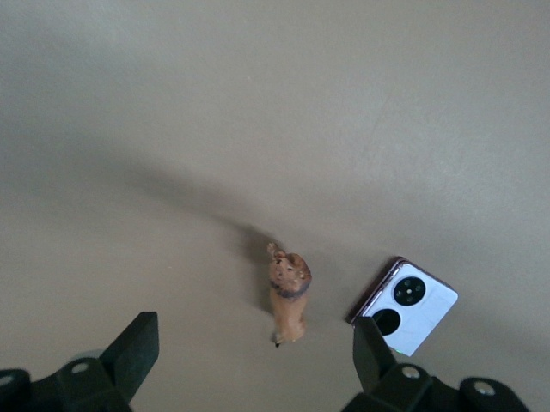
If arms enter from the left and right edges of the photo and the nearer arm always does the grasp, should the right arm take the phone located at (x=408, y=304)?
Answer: yes
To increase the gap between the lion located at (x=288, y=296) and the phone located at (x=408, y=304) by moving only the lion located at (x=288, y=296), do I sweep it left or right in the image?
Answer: left
